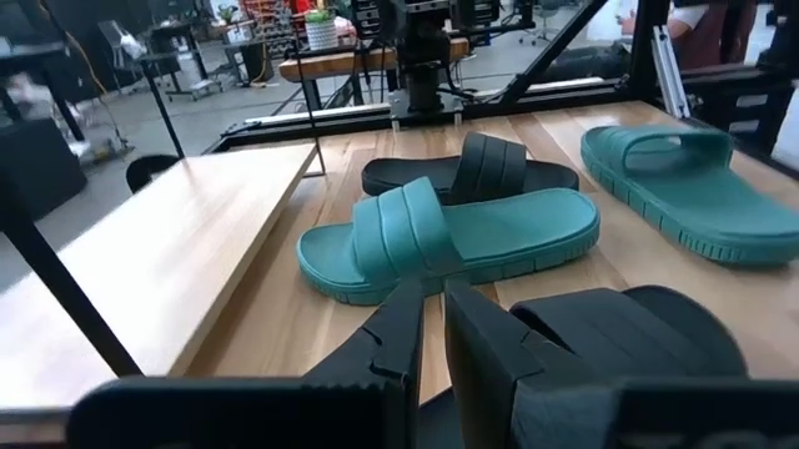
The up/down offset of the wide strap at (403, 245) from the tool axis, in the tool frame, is 6.2 cm down.
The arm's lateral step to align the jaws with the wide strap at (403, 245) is 0.9 cm to the left.
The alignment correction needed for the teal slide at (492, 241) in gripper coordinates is 6.3 cm to the right and 6.7 cm down.
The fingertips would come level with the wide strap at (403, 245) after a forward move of 18.9 cm.
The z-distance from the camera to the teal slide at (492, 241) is 32.9 cm.
